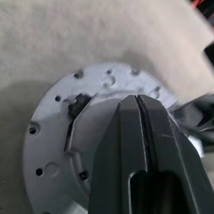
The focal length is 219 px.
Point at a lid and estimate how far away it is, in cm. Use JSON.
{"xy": [59, 130], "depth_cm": 9.8}
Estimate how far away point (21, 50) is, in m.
0.128
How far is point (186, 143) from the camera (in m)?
0.066
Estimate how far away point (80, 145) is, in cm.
9.6
